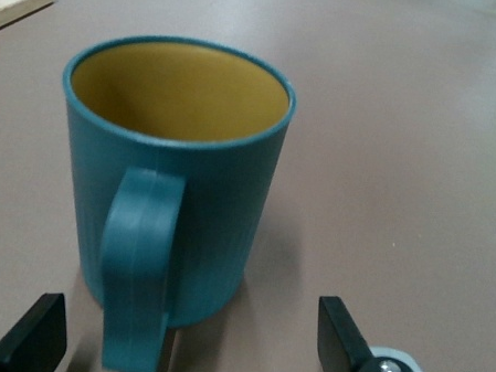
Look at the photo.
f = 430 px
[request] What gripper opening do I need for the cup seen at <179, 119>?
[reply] about 6.8 centimetres
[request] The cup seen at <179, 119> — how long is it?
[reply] about 11.4 centimetres
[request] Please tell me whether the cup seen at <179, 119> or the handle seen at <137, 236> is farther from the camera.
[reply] the cup
